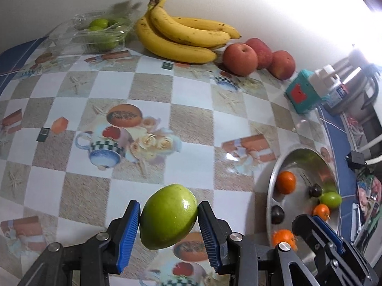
Hey, how wide's the glossy green oval fruit at pixel <169, 220> (centimeters)? Use a full sentence.
=> The physical width of the glossy green oval fruit at pixel <169, 220> comes out to 3.9 centimetres.
Could you tell me how far apart the glossy green oval fruit at pixel <169, 220> and the bench at pixel <192, 121> really are (centimeters)? Use a full sentence.
=> distance from the glossy green oval fruit at pixel <169, 220> to the bench at pixel <192, 121> is roughly 17.2 centimetres
